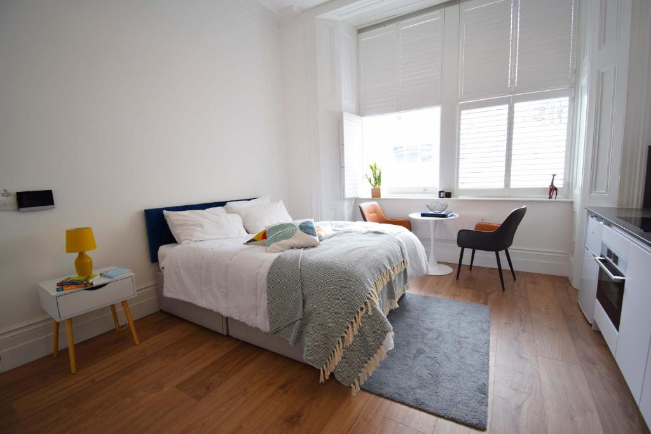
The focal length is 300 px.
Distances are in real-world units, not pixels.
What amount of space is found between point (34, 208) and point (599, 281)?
4.16 meters

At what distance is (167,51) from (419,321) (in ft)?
11.6

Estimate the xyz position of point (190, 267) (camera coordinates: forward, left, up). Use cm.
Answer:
(246, 112, -42)

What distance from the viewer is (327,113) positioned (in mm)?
4320

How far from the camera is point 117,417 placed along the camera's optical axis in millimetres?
1627

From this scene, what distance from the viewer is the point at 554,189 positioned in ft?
11.8

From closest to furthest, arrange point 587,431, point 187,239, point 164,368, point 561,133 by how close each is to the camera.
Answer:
point 587,431 < point 164,368 < point 187,239 < point 561,133

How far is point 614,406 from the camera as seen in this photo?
1.58 meters

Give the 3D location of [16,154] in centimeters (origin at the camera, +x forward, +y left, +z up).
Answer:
(208, 216, 44)

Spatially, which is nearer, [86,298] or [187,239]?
[86,298]

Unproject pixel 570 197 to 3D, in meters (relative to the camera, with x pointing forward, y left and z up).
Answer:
(3.57, -2.94, 0.24)

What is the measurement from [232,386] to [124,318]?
151cm

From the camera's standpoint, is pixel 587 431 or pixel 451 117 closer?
pixel 587 431

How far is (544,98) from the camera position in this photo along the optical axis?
3584mm

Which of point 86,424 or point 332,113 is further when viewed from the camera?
point 332,113

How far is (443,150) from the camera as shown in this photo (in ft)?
13.8

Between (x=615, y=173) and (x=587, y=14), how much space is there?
5.90 ft

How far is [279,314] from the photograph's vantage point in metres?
1.87

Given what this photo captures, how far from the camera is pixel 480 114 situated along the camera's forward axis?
3.94m

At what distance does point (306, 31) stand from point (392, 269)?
366 centimetres

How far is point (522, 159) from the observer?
3770 mm

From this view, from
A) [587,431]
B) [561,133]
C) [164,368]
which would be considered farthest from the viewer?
[561,133]

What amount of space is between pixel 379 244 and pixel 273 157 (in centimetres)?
260
